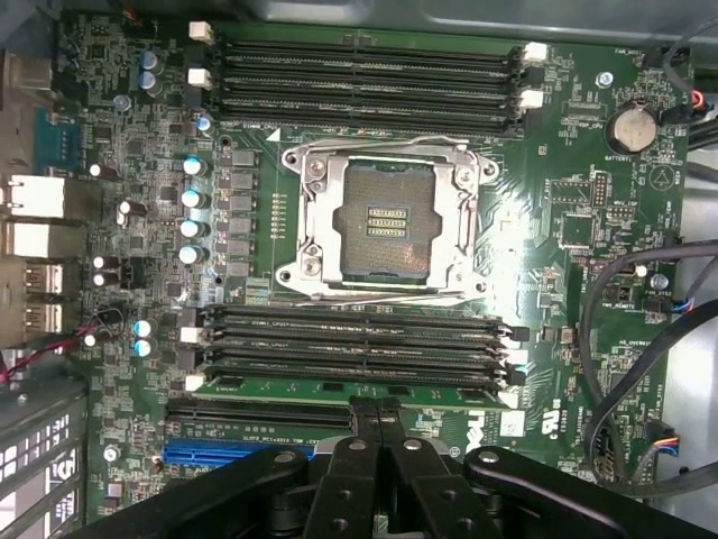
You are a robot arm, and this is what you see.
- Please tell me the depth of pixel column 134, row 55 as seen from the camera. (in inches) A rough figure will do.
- about 8 in
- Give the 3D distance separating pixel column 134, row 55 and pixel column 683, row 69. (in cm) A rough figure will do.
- about 26 cm
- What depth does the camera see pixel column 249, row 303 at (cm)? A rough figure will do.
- about 22 cm
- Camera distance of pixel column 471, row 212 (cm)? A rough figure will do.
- about 21 cm
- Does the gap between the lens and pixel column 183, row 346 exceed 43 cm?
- no
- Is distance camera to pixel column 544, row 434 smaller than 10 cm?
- no
